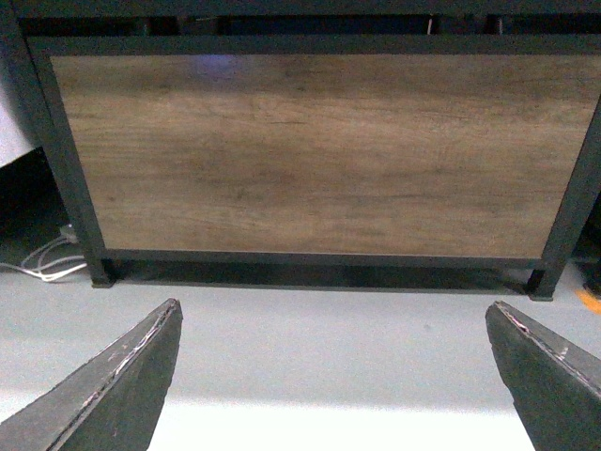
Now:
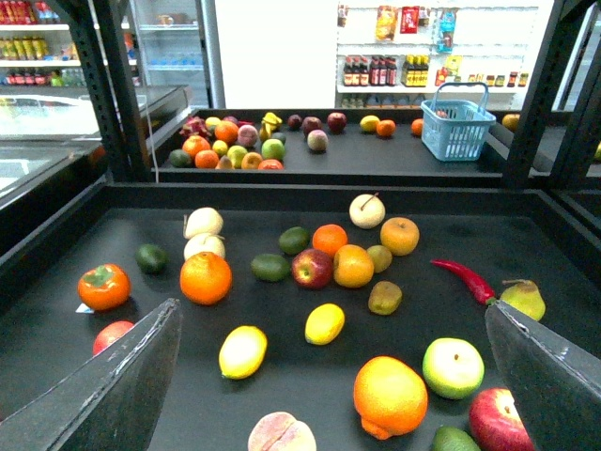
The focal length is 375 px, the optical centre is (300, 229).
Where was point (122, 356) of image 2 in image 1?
on the gripper
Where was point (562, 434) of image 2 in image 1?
on the gripper
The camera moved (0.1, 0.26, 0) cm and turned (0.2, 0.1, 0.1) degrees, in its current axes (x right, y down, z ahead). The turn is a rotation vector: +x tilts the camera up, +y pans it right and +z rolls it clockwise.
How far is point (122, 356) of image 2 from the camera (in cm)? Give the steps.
Match in image 1: it moves with the camera, so can't triangulate
Estimated depth ≈ 7.5 cm
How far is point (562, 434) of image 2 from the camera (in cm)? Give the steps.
Match in image 1: it moves with the camera, so can't triangulate
Estimated depth ≈ 7.5 cm
